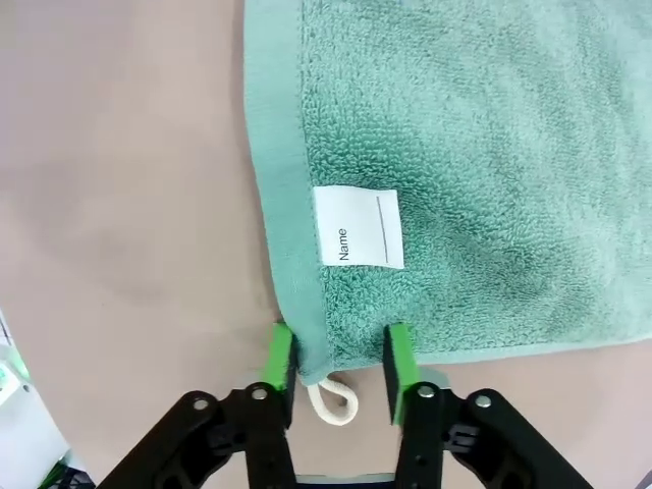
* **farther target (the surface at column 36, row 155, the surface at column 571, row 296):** The surface at column 571, row 296.
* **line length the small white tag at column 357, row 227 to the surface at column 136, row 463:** 0.100 m.
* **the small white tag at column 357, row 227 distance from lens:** 0.128 m.
